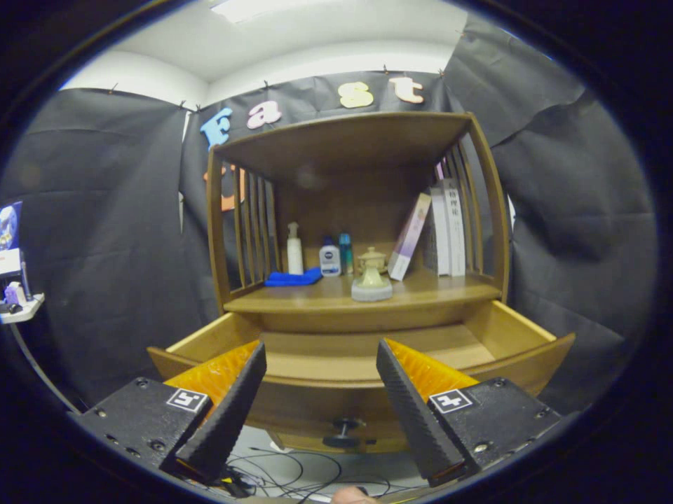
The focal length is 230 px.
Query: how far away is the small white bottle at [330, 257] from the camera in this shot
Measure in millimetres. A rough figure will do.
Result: 682
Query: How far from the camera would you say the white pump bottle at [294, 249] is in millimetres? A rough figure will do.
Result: 690
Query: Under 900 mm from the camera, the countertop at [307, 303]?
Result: yes
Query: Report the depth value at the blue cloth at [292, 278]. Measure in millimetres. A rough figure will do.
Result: 593
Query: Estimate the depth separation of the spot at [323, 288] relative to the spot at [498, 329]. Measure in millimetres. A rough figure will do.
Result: 239
